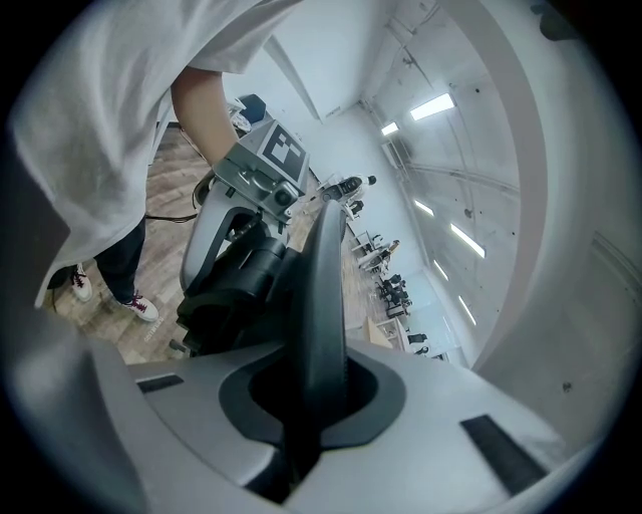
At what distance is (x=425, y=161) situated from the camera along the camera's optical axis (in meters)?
3.237

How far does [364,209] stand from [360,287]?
324.2cm

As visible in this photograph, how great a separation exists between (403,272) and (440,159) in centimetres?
518.9

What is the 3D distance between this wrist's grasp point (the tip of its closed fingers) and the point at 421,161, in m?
5.152

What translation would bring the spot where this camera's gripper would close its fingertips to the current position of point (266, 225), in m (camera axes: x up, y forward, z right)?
(0.081, 0.044, -0.048)

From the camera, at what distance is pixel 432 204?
180.60 inches

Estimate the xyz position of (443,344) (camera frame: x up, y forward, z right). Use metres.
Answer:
(-3.150, 3.805, 4.252)

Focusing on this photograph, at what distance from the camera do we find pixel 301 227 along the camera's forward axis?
2.811 metres

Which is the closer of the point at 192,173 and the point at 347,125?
the point at 192,173

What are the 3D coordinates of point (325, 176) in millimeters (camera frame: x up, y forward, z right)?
(2847, 5269, 231)

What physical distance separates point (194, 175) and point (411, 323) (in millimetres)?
6917

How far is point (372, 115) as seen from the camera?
389.6cm

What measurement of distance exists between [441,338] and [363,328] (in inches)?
205.48

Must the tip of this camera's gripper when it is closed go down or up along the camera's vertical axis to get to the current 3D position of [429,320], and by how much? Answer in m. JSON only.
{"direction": "down", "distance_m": 2.456}

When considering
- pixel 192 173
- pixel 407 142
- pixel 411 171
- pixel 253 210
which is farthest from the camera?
pixel 411 171

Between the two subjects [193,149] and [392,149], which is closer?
[193,149]

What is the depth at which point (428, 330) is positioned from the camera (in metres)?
4.380

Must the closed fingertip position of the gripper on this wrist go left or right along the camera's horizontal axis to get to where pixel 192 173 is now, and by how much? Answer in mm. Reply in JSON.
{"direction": "left", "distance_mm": 1214}

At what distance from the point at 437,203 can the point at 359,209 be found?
2840 mm

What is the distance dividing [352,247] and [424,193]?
11.112ft

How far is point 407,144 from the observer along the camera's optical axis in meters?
3.518

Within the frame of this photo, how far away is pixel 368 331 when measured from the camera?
120.7 centimetres

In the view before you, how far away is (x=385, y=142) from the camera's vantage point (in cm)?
424.2

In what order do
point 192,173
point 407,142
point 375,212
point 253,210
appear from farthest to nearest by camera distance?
point 375,212, point 407,142, point 192,173, point 253,210

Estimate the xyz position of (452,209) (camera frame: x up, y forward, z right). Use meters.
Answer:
(1.281, 3.514, 3.947)

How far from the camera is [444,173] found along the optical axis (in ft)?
8.781

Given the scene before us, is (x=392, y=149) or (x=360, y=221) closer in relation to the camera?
(x=392, y=149)
